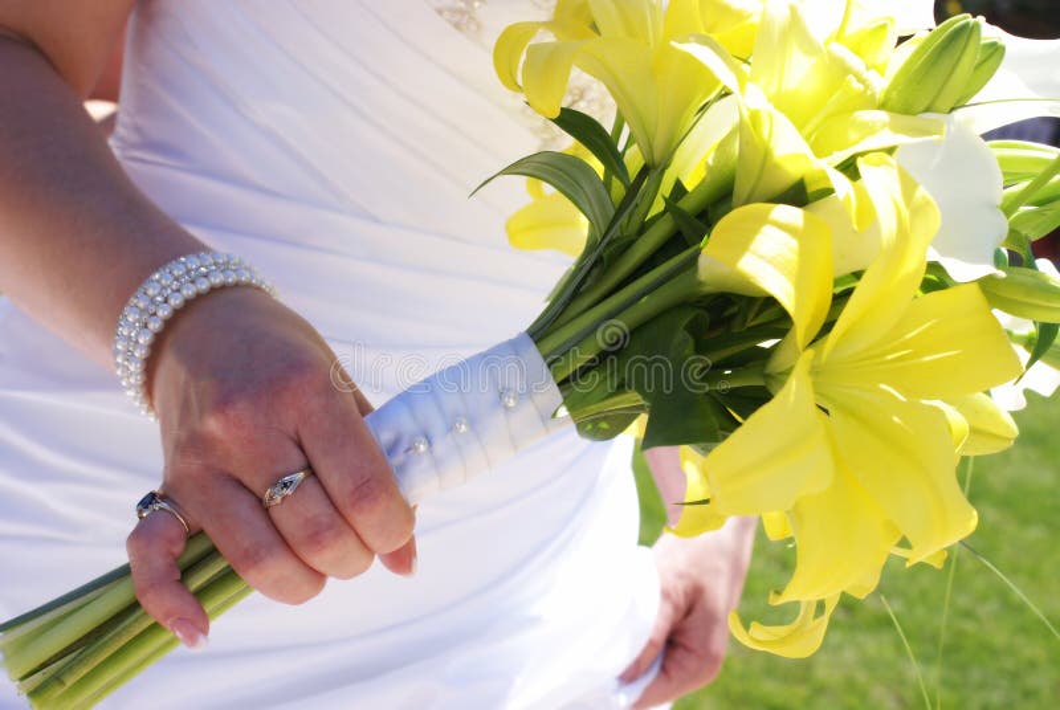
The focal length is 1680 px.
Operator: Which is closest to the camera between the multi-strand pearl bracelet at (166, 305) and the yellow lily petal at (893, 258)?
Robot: The yellow lily petal.
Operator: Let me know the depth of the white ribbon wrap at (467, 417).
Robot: 59.7 cm.
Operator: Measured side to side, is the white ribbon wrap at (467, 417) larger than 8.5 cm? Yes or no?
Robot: No.
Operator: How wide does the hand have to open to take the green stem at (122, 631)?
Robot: 0.8 cm.
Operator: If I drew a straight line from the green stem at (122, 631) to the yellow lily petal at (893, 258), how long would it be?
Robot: 30.4 cm.
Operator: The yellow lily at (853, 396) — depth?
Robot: 55.1 cm.
